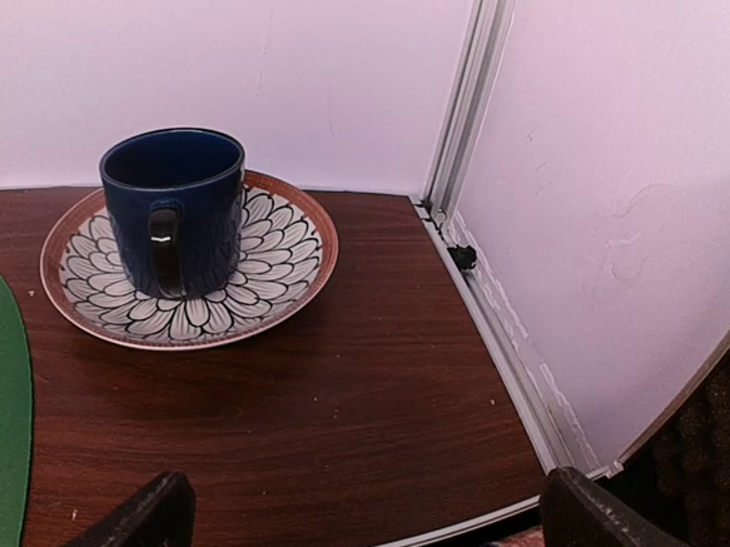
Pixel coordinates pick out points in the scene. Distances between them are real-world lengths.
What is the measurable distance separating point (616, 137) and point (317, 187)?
0.31 m

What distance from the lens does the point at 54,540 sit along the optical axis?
0.13 m

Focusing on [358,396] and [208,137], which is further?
[208,137]

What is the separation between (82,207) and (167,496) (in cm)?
27.3

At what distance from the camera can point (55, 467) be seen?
0.520 ft

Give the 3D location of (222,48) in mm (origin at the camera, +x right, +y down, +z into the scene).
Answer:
(-132, -209, 341)

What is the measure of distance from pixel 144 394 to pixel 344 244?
7.96 inches

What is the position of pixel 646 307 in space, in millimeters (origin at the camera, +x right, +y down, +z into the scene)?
(172, 20, 220)

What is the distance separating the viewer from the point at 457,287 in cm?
33.9

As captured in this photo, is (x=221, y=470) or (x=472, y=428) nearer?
(x=221, y=470)

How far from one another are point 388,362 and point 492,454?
0.09 m

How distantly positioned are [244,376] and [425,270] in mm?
176

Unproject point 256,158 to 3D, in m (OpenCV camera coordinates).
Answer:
(-0.113, -0.119, 0.420)

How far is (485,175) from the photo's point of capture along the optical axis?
40.4 cm

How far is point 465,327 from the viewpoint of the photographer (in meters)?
0.30

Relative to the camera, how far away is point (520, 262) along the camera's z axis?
1.151ft

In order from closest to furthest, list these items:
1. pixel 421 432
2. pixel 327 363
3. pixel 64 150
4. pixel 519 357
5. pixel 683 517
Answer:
pixel 683 517 < pixel 421 432 < pixel 327 363 < pixel 519 357 < pixel 64 150

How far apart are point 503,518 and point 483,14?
0.40m

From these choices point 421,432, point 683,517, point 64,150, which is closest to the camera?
point 683,517

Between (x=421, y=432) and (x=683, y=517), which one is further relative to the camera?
(x=421, y=432)

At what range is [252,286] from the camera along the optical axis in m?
0.28

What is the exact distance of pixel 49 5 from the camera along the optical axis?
0.27 m

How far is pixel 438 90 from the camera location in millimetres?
405
